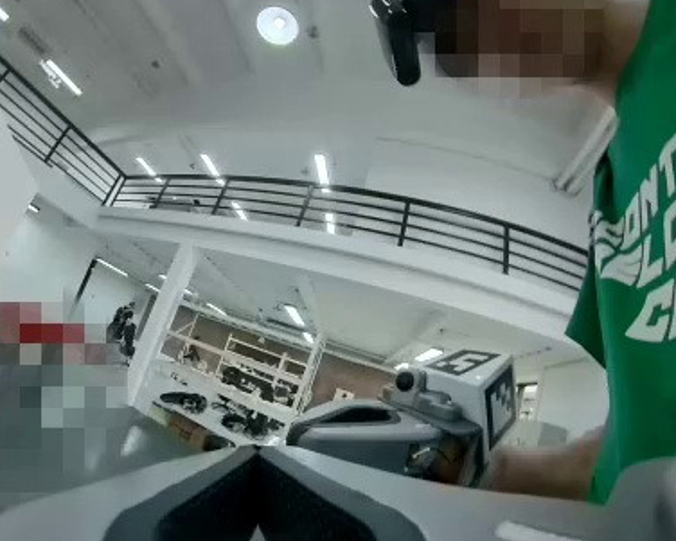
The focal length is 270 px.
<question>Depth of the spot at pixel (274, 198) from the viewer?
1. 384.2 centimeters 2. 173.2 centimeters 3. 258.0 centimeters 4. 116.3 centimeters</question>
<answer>1</answer>
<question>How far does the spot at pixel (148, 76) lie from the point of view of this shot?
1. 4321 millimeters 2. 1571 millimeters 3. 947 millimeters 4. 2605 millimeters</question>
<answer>1</answer>
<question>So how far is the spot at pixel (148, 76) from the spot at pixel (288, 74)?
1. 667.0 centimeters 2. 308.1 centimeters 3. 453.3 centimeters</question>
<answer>2</answer>
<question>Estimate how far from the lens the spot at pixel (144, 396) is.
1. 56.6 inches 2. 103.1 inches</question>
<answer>2</answer>
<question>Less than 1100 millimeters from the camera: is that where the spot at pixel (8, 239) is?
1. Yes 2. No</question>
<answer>2</answer>
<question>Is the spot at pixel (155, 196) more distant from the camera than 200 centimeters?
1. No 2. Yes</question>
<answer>2</answer>
